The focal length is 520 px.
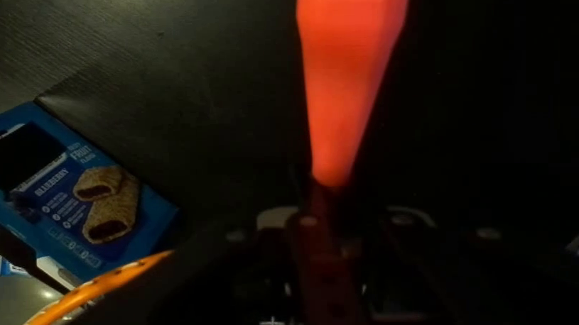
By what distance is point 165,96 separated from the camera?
0.524m

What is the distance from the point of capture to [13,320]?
0.539 meters

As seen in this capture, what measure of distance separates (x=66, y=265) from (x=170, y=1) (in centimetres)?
26.6

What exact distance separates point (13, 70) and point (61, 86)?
0.054 m

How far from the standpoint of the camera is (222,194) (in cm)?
55.4

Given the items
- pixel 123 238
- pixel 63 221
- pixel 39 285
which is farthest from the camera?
pixel 39 285

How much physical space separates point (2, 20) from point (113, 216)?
0.776 feet

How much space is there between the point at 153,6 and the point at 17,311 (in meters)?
0.354

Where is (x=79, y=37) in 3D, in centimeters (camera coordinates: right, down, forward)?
(-21.4, -12.8, 50.7)

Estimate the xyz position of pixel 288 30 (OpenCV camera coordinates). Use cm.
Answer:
(-0.2, -12.9, 50.6)

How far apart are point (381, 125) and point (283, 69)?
0.114 meters

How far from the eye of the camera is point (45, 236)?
0.408 meters

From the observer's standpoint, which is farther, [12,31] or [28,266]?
[12,31]

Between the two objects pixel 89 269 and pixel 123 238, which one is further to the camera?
pixel 123 238

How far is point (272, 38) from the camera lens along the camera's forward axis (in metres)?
0.508

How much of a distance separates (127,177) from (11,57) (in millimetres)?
175

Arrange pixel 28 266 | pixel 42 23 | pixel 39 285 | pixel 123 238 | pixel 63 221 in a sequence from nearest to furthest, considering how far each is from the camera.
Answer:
pixel 28 266 → pixel 63 221 → pixel 123 238 → pixel 42 23 → pixel 39 285

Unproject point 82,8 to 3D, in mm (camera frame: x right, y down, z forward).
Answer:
(-208, -156, 499)

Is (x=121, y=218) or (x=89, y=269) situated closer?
(x=89, y=269)

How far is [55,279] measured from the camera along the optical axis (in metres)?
0.395

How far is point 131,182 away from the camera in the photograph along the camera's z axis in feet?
1.736

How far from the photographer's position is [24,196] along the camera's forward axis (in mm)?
421

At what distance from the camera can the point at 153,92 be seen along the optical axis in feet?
1.715
